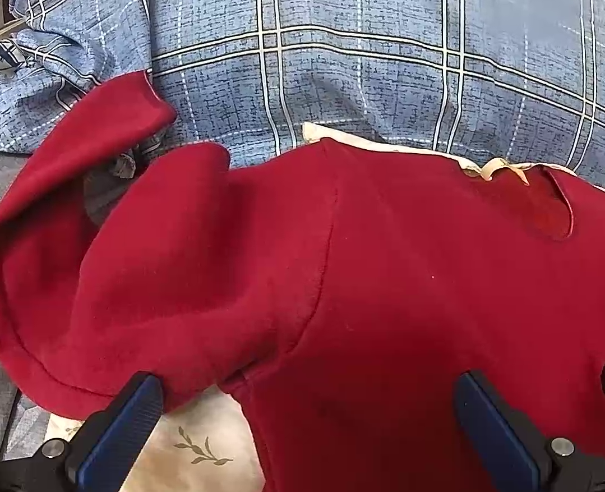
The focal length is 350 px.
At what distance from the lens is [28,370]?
11.9 cm

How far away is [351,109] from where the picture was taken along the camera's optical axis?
0.254 m

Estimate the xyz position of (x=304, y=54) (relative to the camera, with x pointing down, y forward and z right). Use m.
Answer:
(-0.143, 0.229, 0.001)

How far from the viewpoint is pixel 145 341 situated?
11.9cm

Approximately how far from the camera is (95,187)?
0.742 ft

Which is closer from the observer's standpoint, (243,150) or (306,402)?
(306,402)

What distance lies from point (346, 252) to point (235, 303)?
0.054m

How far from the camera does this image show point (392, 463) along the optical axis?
98 millimetres

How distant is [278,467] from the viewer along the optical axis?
0.096 m

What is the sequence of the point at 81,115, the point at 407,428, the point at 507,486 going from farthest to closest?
1. the point at 81,115
2. the point at 407,428
3. the point at 507,486

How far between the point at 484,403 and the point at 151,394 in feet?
0.347

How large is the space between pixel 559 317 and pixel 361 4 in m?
0.249

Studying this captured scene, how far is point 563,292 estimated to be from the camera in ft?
0.451

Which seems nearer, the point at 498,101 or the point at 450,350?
the point at 450,350

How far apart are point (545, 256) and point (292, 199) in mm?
141

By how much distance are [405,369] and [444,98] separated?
0.703 ft

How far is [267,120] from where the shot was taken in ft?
0.889

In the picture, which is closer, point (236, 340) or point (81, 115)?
point (236, 340)

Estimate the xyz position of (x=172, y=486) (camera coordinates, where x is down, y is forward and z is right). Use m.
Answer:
(0.087, 0.098, -0.049)

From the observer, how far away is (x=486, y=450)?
0.255 ft

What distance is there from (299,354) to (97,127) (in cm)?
18.9

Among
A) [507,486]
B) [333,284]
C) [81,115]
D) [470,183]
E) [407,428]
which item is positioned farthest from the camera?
[470,183]

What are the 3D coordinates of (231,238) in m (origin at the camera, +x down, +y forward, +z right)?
(-0.004, 0.157, -0.033)
